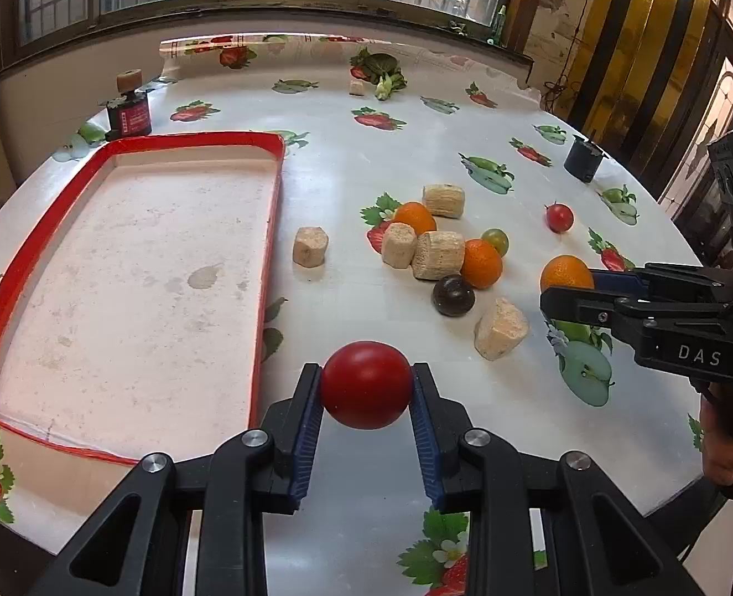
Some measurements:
Input: Estimate how far from the lens point (x=432, y=144) is.
Output: Point (x=432, y=144) sits 41.0cm from the camera.
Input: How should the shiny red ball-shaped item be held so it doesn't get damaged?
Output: Gently, with a light, even squeeze from both sides.
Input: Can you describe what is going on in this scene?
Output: Two black grippers are working over a table covered with a white cloth printed with fruit and vegetables. Small round items in red, orange, green and dark brown lie on it along with pale, chunky pieces. A white tray with a red rim sits empty on the left, and windows and a wall are in the background.
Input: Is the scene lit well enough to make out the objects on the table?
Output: Yes, the table is brightly lit.
